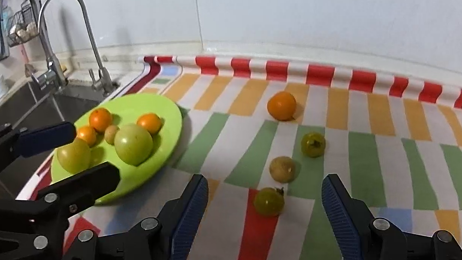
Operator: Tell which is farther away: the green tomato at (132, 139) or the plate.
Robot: plate
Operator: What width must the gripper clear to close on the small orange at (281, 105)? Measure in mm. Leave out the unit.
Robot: 38
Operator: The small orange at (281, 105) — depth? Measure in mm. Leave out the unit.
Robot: 305
